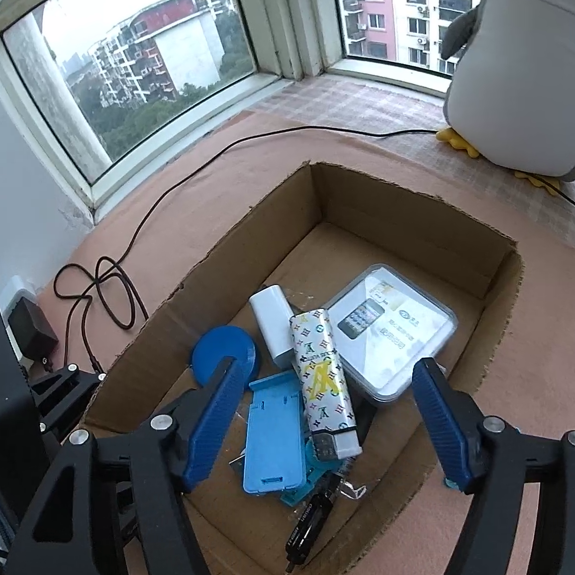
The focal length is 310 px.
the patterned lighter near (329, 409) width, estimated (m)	0.023
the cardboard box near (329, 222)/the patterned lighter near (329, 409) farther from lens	cardboard box
